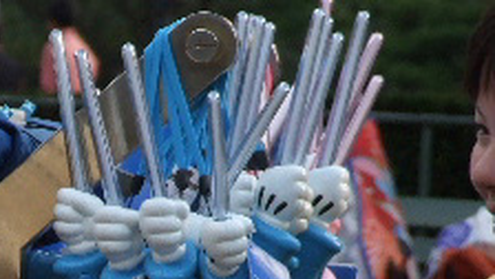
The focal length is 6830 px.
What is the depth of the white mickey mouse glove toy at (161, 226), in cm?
492.7
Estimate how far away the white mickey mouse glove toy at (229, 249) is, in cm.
490.9
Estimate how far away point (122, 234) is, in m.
4.954
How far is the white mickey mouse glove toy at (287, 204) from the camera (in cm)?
496.1
